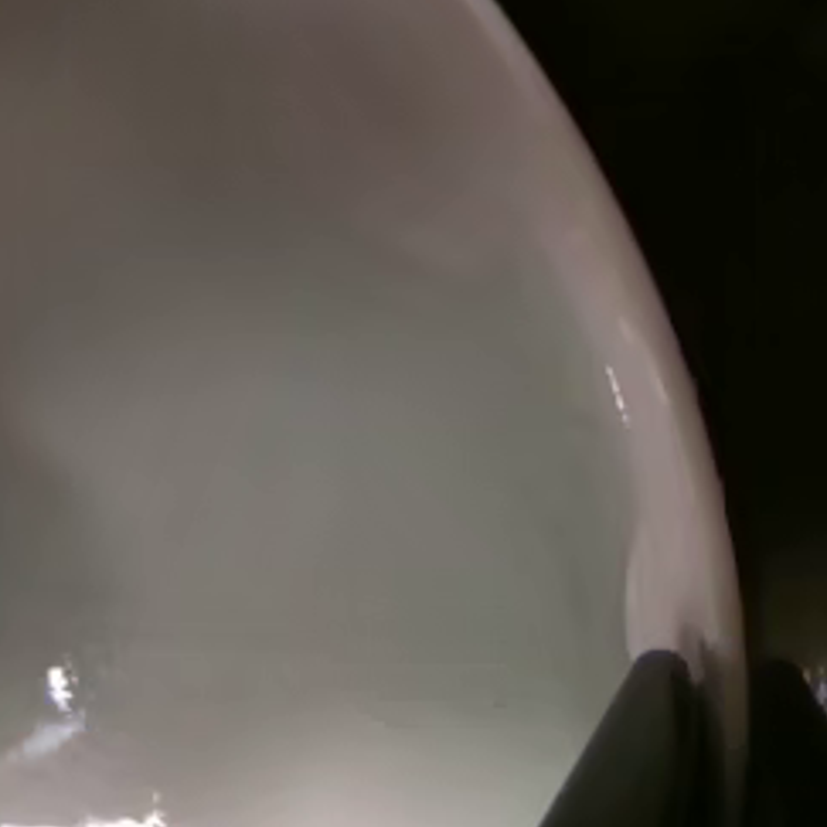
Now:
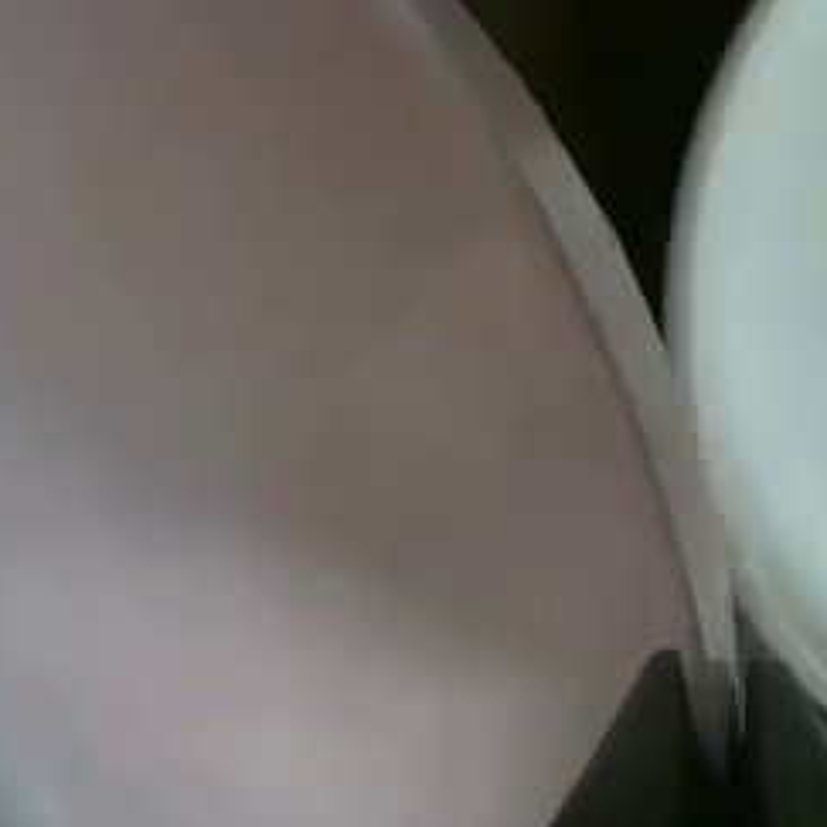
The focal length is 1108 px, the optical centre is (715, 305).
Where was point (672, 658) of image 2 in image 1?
on the gripper
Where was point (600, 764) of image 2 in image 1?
on the gripper
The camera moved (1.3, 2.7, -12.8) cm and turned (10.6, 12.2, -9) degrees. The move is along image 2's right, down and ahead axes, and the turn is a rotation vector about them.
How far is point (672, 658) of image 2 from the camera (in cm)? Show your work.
Same point in image 1: it moves with the camera, so can't triangulate
Depth ≈ 9.0 cm
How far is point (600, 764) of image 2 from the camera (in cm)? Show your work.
Same point in image 1: it moves with the camera, so can't triangulate
Depth ≈ 7.2 cm
